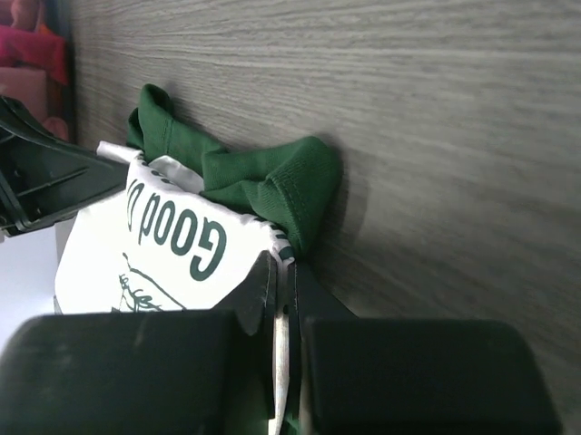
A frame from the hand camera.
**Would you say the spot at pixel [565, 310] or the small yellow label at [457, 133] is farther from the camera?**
I don't see the small yellow label anywhere in the frame.

**Which is more close to camera, the spot at pixel [462, 276] or the green sleeve at [271, 186]?**
The spot at pixel [462, 276].

**Tell me the distance between the camera and the spot at pixel [479, 204]. Measure in millimeters.**
97 mm.

